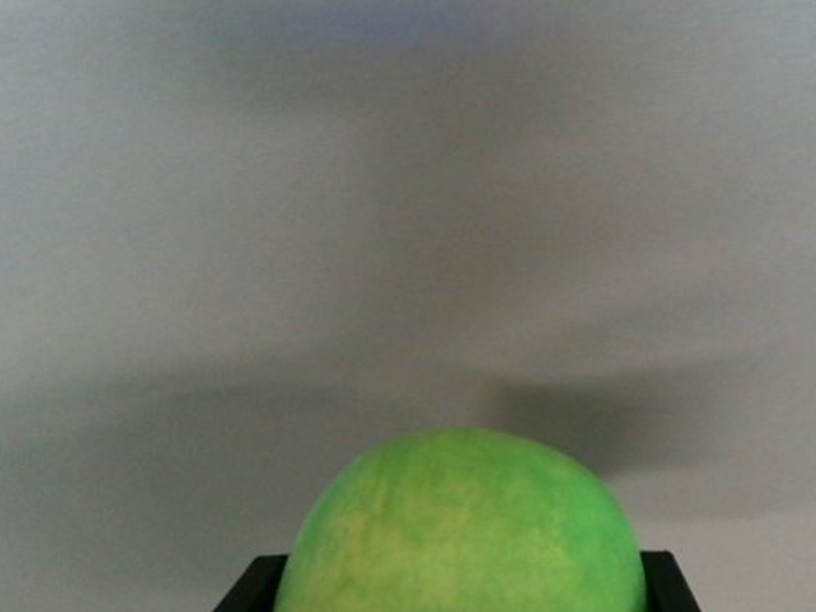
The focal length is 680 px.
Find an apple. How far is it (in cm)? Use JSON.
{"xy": [460, 602], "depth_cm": 11.0}
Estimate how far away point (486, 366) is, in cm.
18.2
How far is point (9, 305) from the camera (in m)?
0.17
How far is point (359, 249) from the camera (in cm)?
16.3
